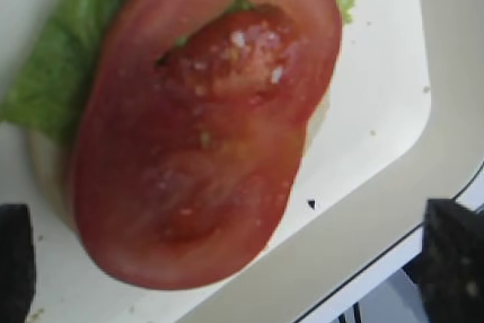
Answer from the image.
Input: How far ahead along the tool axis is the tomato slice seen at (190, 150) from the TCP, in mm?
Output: approximately 21 mm
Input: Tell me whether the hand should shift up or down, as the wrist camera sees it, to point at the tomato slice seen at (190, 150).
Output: up
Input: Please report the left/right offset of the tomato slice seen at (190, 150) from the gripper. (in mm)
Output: left: 9 mm
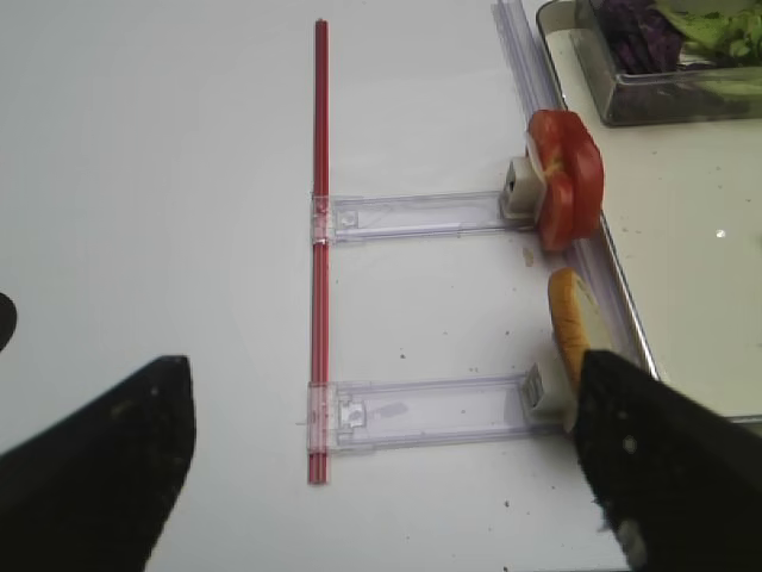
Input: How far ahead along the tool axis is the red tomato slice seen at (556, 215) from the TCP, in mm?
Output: approximately 230 mm
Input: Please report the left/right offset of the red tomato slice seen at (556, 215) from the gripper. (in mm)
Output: right: 105 mm
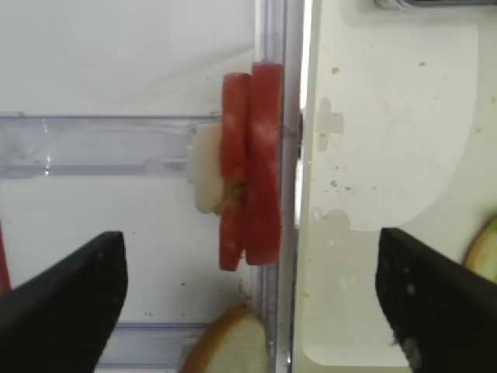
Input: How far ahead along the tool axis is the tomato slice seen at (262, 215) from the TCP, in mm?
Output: approximately 38 mm
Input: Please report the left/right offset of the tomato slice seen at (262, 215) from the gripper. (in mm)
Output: right: 5 mm
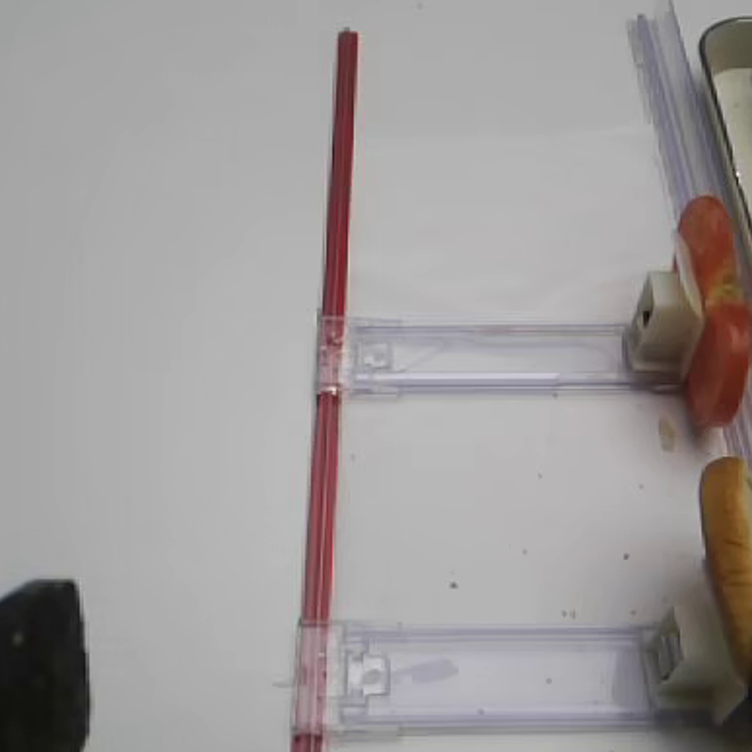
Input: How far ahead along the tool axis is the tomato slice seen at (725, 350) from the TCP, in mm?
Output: approximately 225 mm
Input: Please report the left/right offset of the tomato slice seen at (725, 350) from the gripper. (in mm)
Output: right: 113 mm
